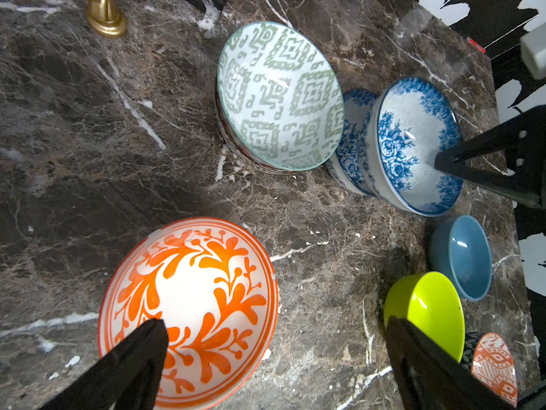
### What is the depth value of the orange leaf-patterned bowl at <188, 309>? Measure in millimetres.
191 mm

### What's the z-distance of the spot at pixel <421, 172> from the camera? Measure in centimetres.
23.9 cm

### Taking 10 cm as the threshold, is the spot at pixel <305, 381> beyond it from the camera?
yes

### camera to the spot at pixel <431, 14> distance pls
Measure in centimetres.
47.5 cm

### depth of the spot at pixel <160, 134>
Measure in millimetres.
212 mm

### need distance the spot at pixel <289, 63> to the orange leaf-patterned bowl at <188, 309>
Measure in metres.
0.224 m

